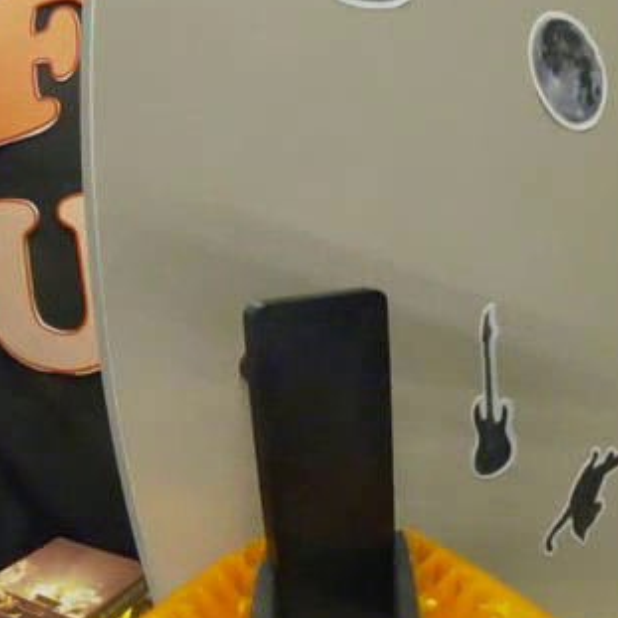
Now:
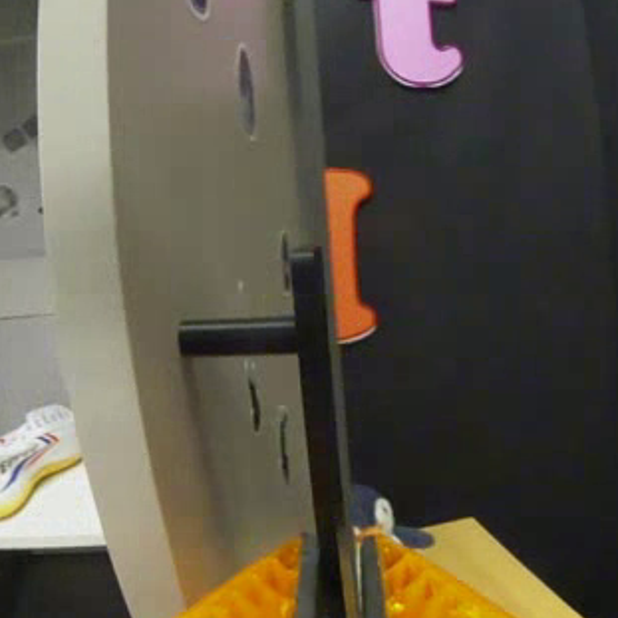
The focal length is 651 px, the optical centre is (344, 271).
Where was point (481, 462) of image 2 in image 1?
out of view
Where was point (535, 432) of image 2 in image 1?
out of view
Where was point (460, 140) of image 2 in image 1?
out of view
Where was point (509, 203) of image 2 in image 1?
out of view
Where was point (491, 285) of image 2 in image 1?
out of view
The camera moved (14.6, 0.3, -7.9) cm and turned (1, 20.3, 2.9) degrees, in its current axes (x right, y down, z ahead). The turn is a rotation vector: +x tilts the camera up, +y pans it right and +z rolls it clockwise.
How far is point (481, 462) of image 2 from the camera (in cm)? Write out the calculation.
Same point in image 1: out of view, so can't triangulate
Depth ≈ 107.2 cm
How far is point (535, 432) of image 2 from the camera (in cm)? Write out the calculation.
Same point in image 1: out of view, so can't triangulate
Depth ≈ 108.9 cm
